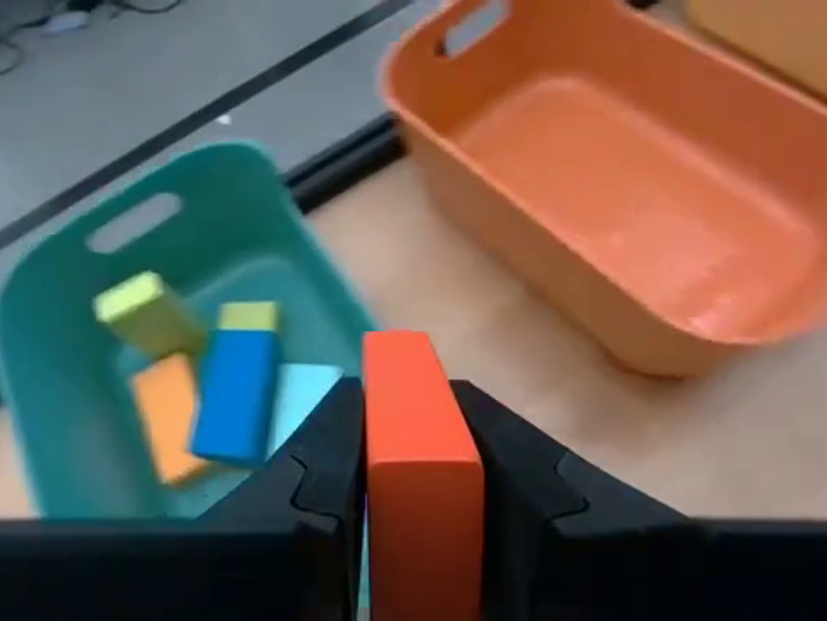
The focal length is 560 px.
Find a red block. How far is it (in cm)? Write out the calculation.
Pixel: (422, 452)
Edge pixels: (366, 477), (483, 474)
Apparent size = √((483 − 366)² + (477 − 474)²) = 117 px
True size ≈ 1.5 cm
Depth = focal length × true size ÷ apparent size = 560 × 1.5 ÷ 117 = 7.2 cm
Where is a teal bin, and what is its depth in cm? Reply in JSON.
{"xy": [69, 370], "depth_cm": 26.9}
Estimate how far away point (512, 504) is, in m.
0.066
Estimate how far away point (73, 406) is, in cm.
25.8
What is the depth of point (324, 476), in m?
0.068
